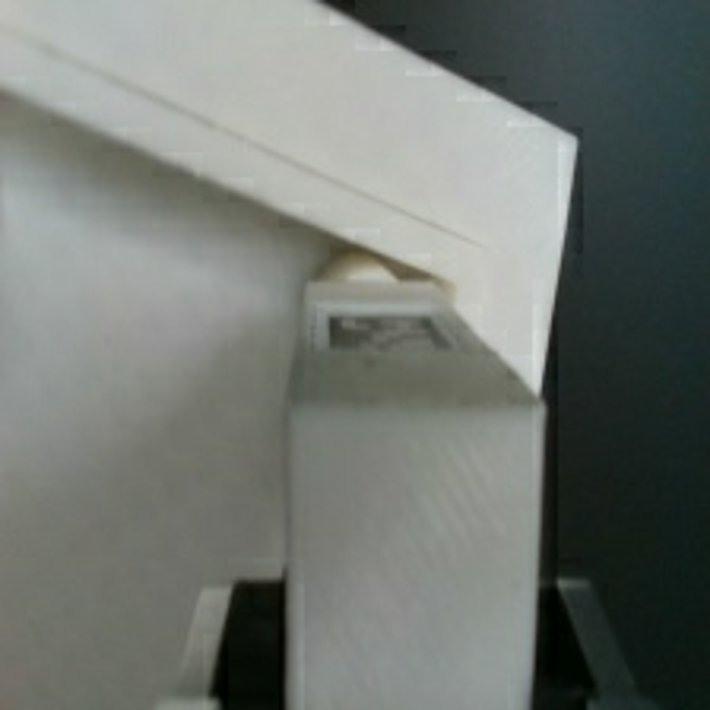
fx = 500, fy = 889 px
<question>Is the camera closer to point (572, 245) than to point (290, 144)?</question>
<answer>no</answer>
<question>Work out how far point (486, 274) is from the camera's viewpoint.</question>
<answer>12.6 cm</answer>
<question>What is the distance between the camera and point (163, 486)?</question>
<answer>14.8 cm</answer>
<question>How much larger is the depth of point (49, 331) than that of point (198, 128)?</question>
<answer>2.6 cm</answer>
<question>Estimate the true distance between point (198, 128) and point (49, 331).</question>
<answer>6.1 cm</answer>
